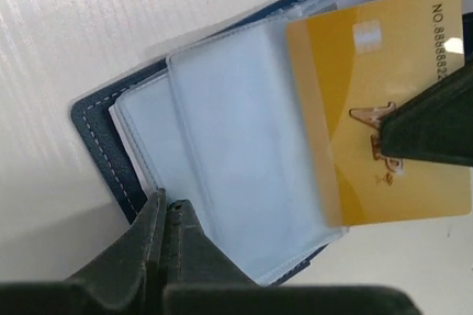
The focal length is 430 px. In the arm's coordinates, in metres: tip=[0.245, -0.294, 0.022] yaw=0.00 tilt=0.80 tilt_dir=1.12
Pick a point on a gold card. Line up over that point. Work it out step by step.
Gold card: at (362, 59)
Going straight down, the gripper lands at: (166, 203)
Error right in the image ≈ 0.063 m
Error up in the image ≈ 0.051 m
Image right, in the arm's axes = (cos(yaw), sin(yaw)) = (cos(0.00), sin(0.00)) = (1.000, 0.000)
Image up, in the arm's axes = (-sin(yaw), cos(yaw)) = (0.000, 1.000)
Move = error right × image right + error up × image up = 0.063 × (1.000, 0.000) + 0.051 × (0.000, 1.000) = (0.063, 0.051) m
Target = tip + move = (0.245, -0.294) + (0.063, 0.051) = (0.308, -0.243) m
Distance to move = √(0.063² + 0.051²) = 0.081 m
Lined up already (within 0.02 m)? 0.081 ≥ 0.02, so no
